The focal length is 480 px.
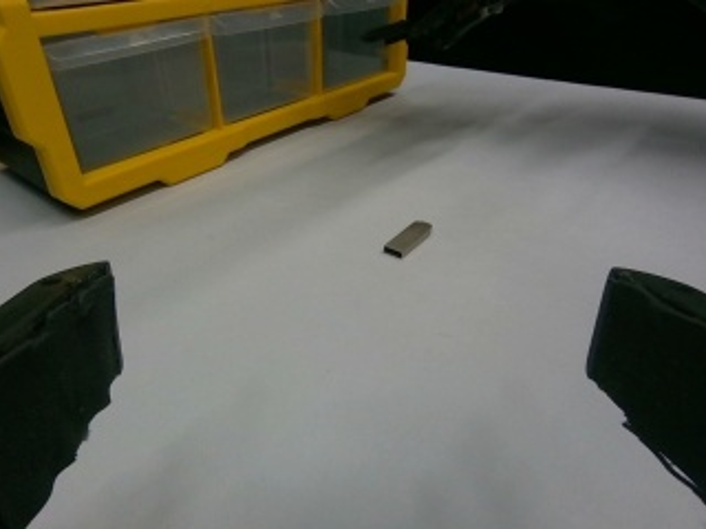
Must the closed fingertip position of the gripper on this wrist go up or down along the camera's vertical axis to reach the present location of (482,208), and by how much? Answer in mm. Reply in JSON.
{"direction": "up", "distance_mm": 44}

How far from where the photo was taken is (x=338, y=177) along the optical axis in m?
0.360

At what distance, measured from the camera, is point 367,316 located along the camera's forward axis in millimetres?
228

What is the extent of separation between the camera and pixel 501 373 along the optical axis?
0.661ft

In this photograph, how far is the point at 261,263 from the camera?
0.864 ft

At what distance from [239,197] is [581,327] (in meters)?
0.223

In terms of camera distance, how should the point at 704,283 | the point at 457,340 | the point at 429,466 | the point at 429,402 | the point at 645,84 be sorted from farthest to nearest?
the point at 645,84 > the point at 704,283 > the point at 457,340 > the point at 429,402 > the point at 429,466

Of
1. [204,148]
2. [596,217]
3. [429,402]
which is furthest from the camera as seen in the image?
[204,148]

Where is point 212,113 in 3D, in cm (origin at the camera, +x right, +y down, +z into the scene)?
(-10.9, -11.8, 36.4)

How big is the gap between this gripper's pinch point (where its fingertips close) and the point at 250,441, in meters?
0.086

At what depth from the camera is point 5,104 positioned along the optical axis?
0.249 metres

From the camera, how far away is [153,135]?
1.082 feet

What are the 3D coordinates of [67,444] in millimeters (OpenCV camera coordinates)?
(-44, 28, 70)

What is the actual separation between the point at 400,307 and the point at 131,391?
0.412ft

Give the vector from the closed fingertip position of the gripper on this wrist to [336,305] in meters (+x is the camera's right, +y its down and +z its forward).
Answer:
(-0.008, 0.012, 0.121)

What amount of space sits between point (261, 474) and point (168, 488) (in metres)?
0.031

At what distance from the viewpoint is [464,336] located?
21.9 centimetres

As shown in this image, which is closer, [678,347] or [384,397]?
[678,347]

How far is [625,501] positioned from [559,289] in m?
0.112

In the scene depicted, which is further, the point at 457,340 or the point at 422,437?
the point at 457,340

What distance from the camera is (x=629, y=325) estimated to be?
8.6 cm

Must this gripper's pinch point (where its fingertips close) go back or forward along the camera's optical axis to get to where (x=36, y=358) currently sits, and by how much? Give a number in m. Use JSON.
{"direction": "back", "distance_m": 0.051}

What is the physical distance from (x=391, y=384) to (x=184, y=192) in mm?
221

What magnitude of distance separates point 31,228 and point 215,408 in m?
0.205

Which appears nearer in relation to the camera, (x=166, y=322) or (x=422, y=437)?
(x=422, y=437)

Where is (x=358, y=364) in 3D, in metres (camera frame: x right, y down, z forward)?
(0.002, 0.042, 0.202)

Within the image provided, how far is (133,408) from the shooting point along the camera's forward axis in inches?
7.02
